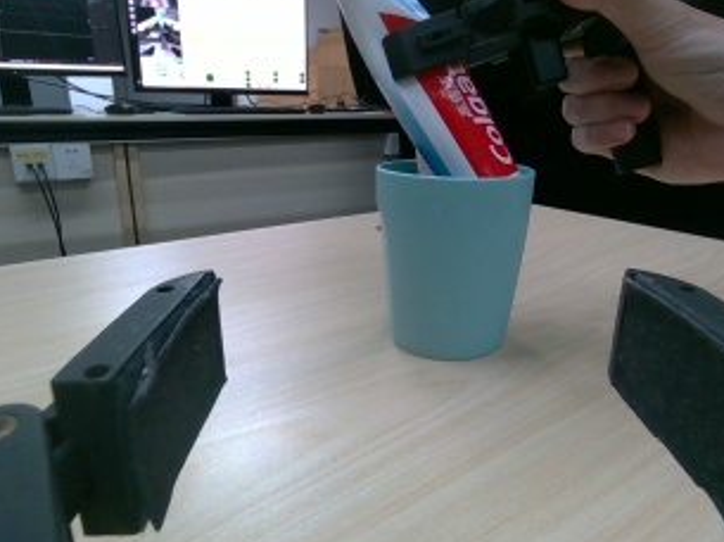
To grasp the cup at column 454, row 219, the gripper must open about 7.2 centimeters.
From the lens, the cup at column 454, row 219 is about 25.1 centimeters away.
